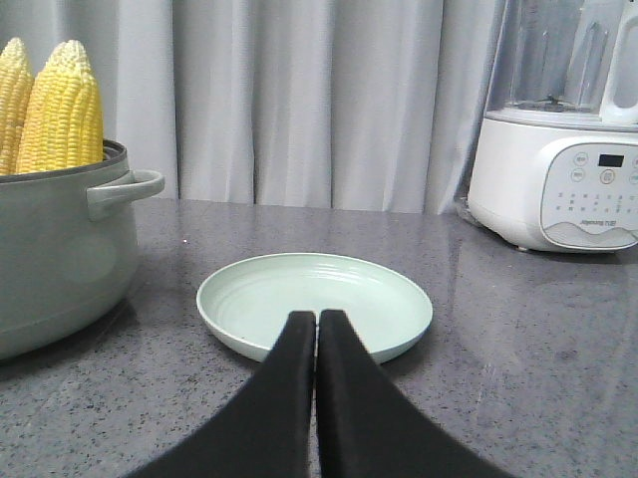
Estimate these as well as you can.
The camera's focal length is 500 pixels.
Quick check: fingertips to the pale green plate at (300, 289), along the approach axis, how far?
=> 319mm
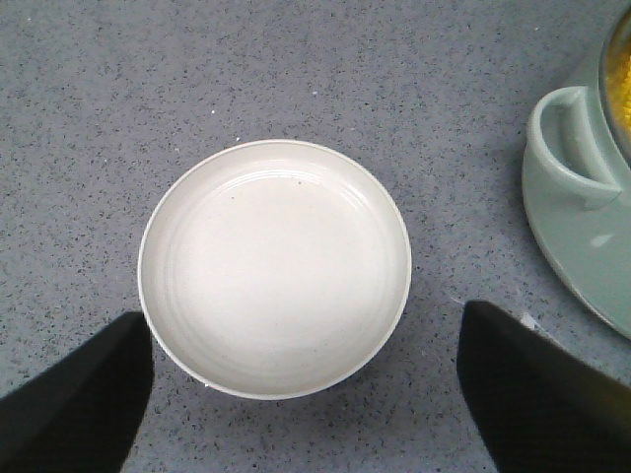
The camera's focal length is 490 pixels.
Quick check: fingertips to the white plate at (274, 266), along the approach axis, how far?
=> 228mm
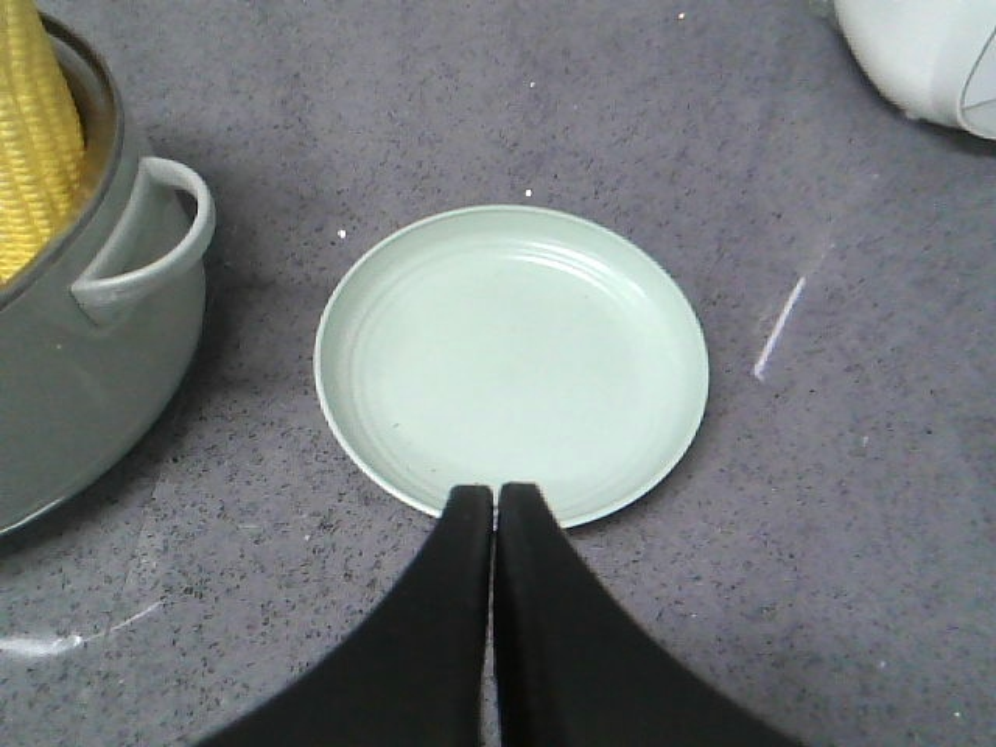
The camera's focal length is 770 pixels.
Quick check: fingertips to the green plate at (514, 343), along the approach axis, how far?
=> 286mm
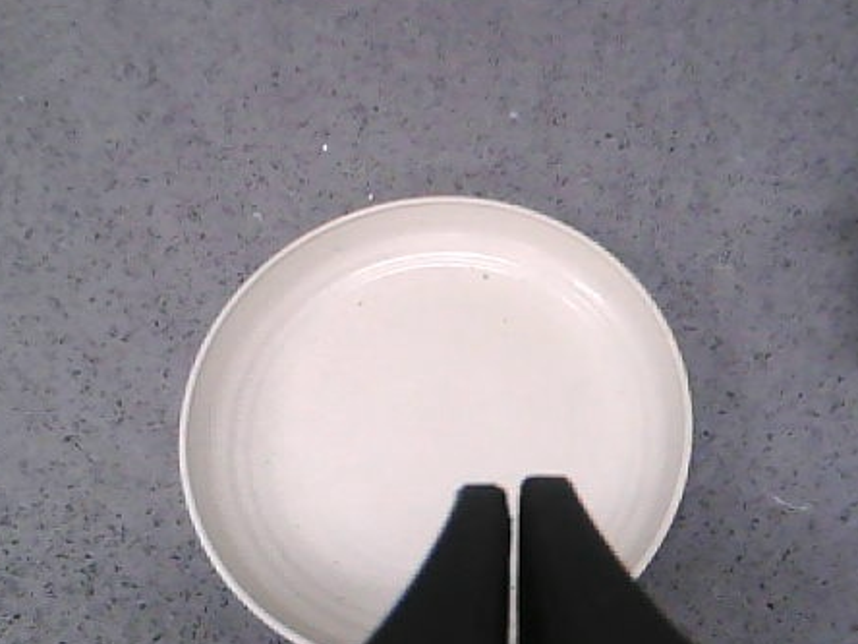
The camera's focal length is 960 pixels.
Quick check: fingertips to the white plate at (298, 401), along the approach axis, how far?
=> 248mm
